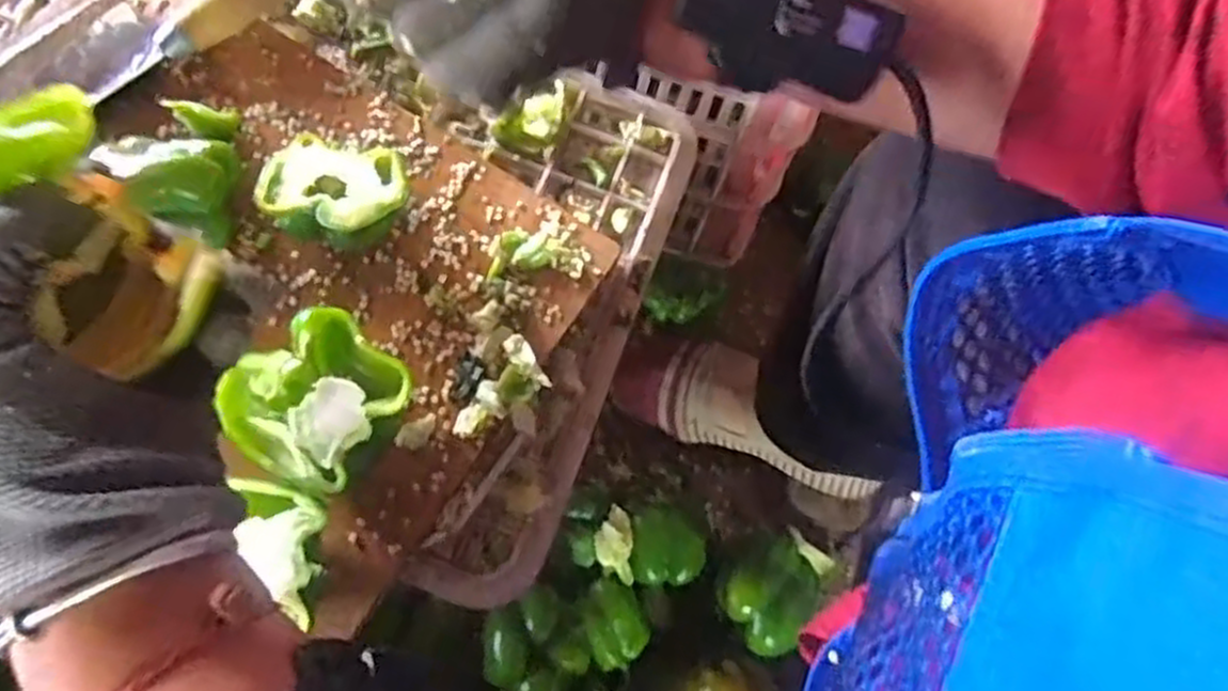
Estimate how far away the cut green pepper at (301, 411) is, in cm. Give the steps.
Edge pixels: (357, 324), (238, 452)
True size ≈ 8.9 cm
Size in the image = sqrt((357 - 238)^2 + (452 - 324)^2) = 175 px
Focal length ≈ 840 px
Depth = focal length * true size / size in the image = 840 * 8.9 / 175 = 42.7 cm
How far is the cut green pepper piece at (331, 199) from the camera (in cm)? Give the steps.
Edge pixels: (252, 192), (409, 191)
True size ≈ 8.8 cm
Size in the image = sqrt((409 - 252)^2 + (192 - 191)^2) = 157 px
Depth = focal length * true size / size in the image = 840 * 8.8 / 157 = 47.1 cm
